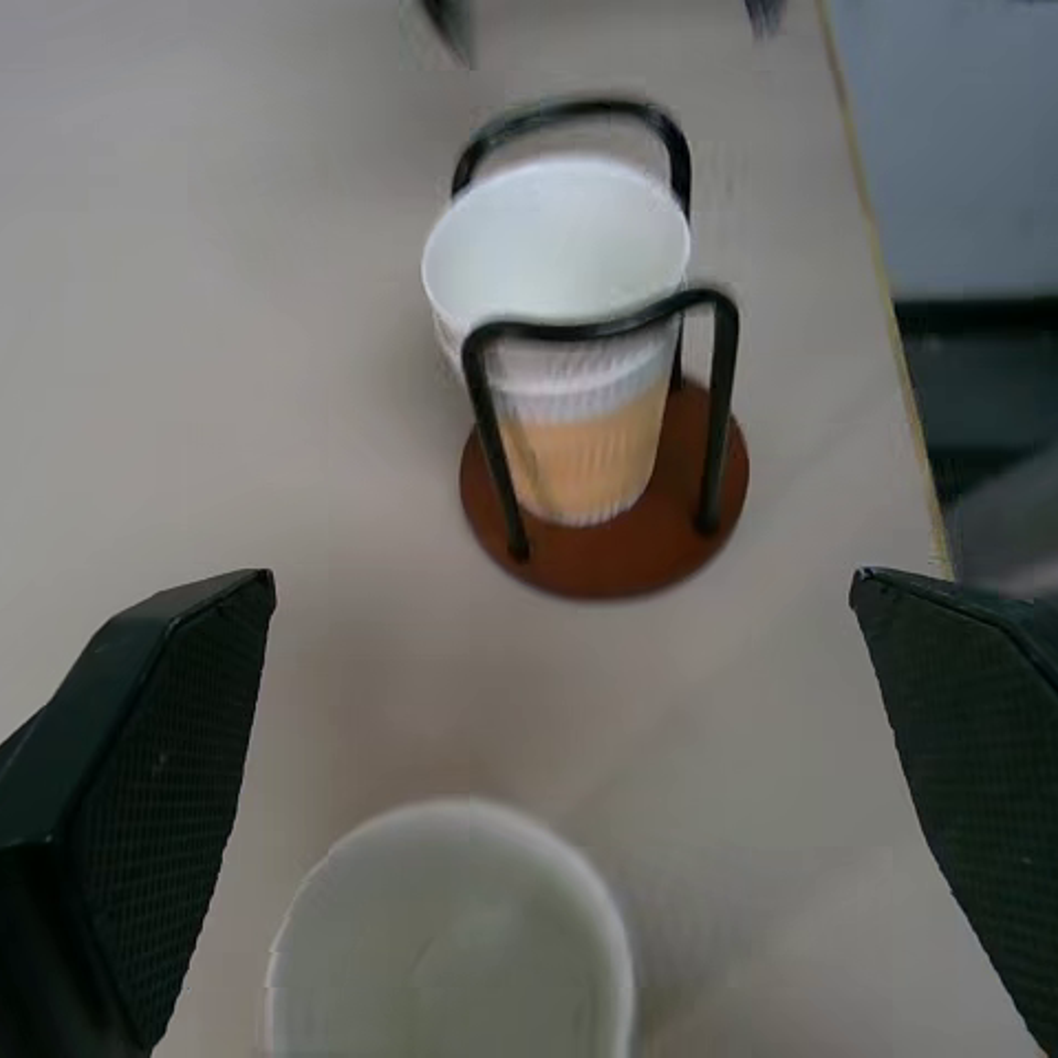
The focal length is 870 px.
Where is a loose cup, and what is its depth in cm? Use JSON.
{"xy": [446, 940], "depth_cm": 25.1}
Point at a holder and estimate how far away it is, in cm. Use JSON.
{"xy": [602, 532], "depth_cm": 30.0}
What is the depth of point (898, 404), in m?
0.32
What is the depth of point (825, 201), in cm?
36.8
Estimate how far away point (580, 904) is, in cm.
18.1
